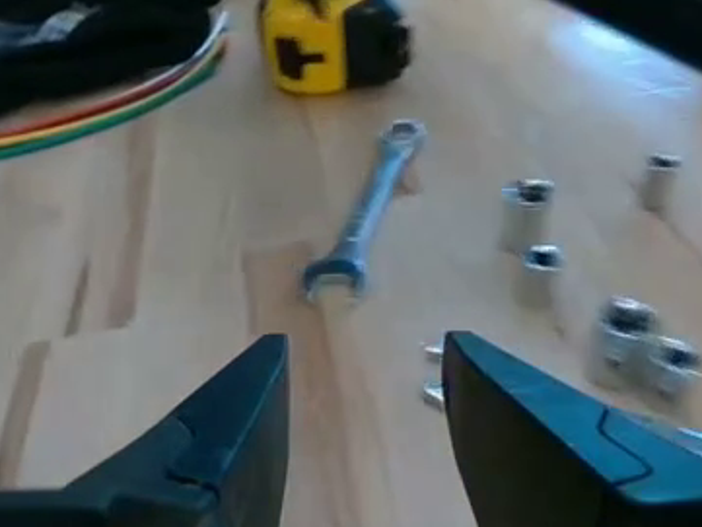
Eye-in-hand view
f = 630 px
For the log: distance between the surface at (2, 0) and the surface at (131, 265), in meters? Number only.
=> 0.388
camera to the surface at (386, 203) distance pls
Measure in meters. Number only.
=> 0.289
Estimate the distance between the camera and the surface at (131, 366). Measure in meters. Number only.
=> 0.226
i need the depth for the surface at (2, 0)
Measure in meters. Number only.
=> 0.513
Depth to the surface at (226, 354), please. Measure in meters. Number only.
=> 0.229
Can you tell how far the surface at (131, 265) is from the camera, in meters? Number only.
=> 0.268
